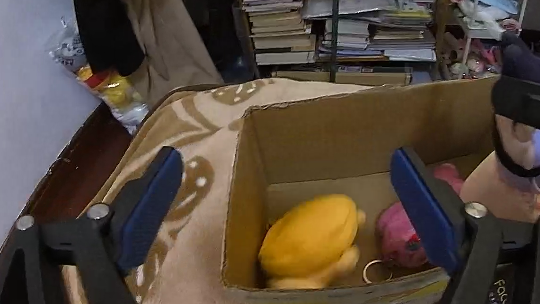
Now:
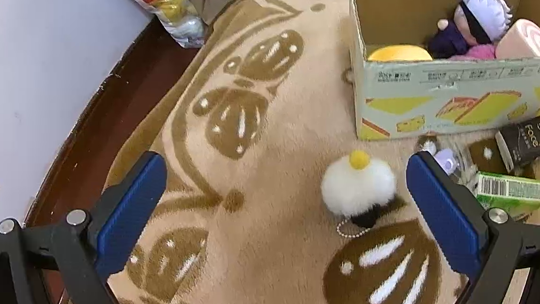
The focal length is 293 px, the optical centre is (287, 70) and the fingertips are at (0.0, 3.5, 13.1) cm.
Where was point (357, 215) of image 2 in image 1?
out of view
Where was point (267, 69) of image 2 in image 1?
[171, 207]
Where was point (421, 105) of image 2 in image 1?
out of view
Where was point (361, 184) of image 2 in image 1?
out of view
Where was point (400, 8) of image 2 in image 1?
[326, 140]
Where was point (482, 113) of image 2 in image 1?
[432, 289]
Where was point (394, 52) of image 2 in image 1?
[301, 226]
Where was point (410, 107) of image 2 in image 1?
out of view
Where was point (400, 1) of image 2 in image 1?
[325, 132]
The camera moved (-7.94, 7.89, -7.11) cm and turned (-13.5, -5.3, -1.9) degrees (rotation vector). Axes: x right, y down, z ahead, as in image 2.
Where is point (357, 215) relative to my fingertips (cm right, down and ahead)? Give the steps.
Same point in image 1: out of view, so can't triangulate
Estimated depth ~ 21.7 cm
Right of the camera ~ 5.9 cm
Down from the camera ~ 12.1 cm
From the fingertips = (right, down, depth) - fingertips = (5.9, 12.1, 21.7) - (0.0, 3.5, 13.1) = (5.9, 8.6, 8.6) cm
Would the fingertips close on that exact spot? no
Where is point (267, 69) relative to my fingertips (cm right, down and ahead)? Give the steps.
Same point in image 1: (171, 207)
Lens distortion: too large to triangulate
Estimated depth ~ 38.6 cm
Right of the camera = (x - centre x) * depth / focal length = (267 - 287) * 38.6 / 293 = -2.6 cm
Down from the camera = (y - centre y) * depth / focal length = (69 - 70) * 38.6 / 293 = -0.1 cm
From the fingertips = (right, down, depth) - fingertips = (-2.6, -0.1, 38.6) - (0.0, 3.5, 13.1) = (-2.6, -3.6, 25.5) cm
Would the fingertips close on that exact spot? no
